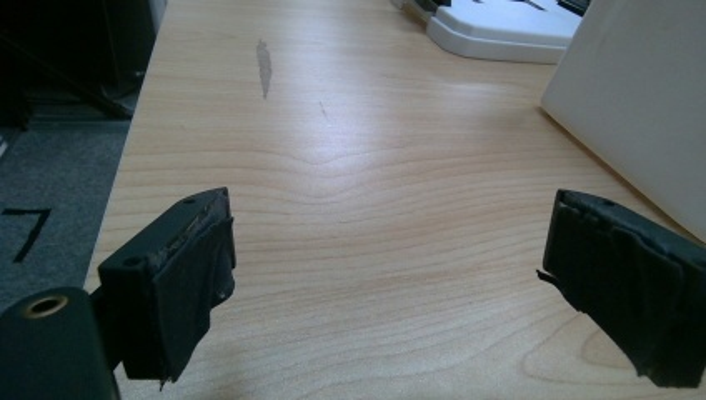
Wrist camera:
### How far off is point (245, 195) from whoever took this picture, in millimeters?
181 mm

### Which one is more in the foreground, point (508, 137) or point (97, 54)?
Point (508, 137)

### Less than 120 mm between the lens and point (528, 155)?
Nope

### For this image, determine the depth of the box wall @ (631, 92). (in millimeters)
246 mm

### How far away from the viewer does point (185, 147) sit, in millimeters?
200 mm

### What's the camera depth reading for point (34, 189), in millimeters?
1064 mm

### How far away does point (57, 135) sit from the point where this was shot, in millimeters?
1247 mm

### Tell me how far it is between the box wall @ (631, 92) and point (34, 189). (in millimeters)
1403 mm

